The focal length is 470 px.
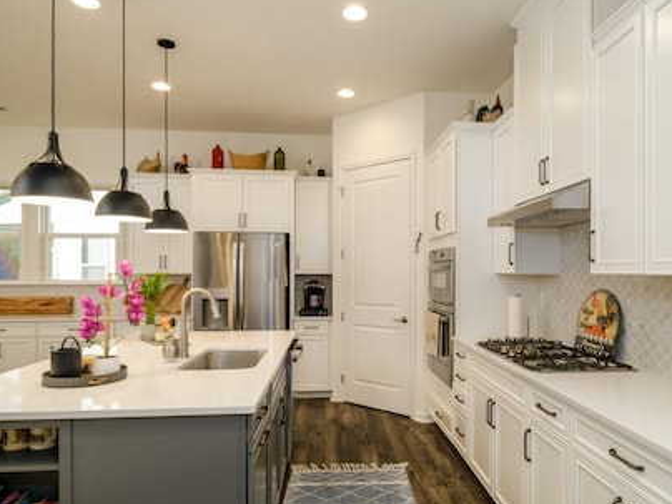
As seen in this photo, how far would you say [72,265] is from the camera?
5.65 meters

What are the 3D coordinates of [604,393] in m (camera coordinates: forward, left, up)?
(1.74, -1.04, -0.55)

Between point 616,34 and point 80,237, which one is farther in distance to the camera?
point 80,237

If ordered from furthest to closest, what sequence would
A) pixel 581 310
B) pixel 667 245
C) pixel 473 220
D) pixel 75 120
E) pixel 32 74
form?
1. pixel 75 120
2. pixel 32 74
3. pixel 473 220
4. pixel 581 310
5. pixel 667 245

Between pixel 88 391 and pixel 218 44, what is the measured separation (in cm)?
256

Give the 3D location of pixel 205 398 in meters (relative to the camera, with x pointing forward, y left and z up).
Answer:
(1.80, 0.49, -0.56)

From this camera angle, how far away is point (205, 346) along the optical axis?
9.79ft

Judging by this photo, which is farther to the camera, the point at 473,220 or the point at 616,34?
the point at 473,220

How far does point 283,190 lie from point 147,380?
3.29 metres

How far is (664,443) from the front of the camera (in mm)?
1216

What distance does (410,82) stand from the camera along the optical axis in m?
4.07

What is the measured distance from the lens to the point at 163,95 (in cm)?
451

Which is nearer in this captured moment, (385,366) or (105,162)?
(385,366)

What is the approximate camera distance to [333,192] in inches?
201

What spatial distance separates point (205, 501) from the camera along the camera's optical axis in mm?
1702

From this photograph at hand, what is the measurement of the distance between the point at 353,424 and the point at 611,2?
3.52m

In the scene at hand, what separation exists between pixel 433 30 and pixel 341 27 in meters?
0.62

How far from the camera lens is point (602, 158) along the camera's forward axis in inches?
78.3

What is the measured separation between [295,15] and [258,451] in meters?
2.59

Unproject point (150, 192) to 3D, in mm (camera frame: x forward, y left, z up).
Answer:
(5355, 2017, 648)

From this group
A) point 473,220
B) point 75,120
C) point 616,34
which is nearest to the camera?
point 616,34

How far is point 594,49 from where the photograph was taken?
2072 mm

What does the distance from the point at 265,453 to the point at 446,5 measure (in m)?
2.73
